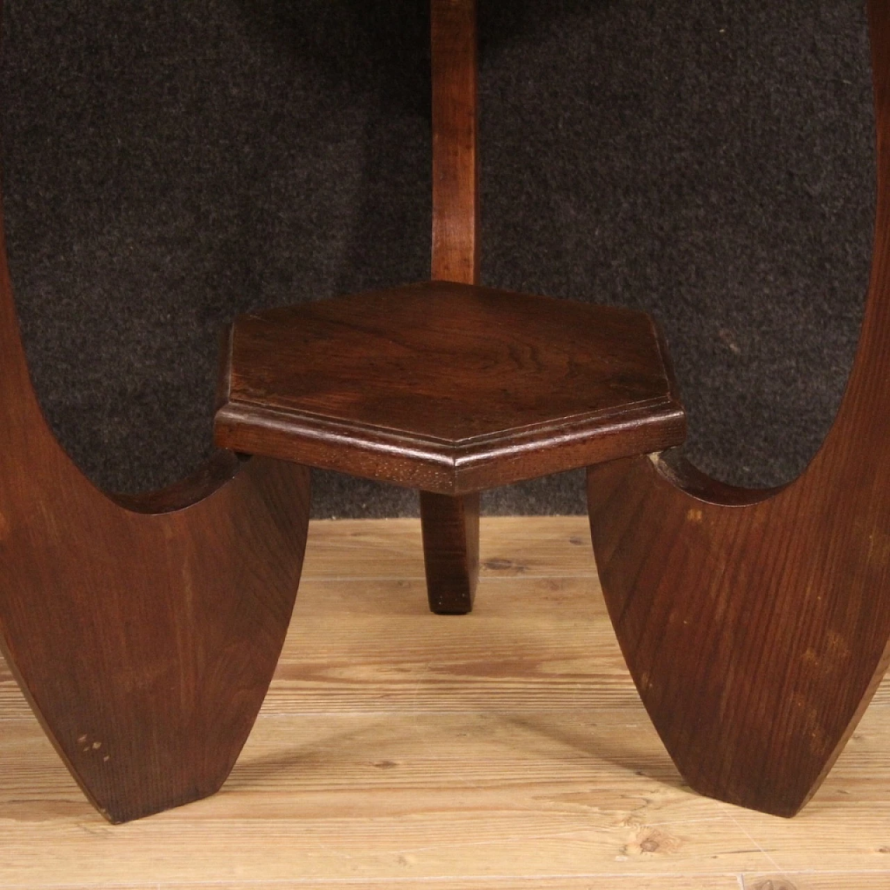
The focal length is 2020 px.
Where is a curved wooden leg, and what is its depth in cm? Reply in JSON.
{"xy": [450, 551], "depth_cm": 154.4}
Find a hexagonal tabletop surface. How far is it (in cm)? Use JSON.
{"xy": [448, 384], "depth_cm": 127.8}
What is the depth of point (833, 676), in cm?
130.8
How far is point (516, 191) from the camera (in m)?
1.639
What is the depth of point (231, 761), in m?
1.397
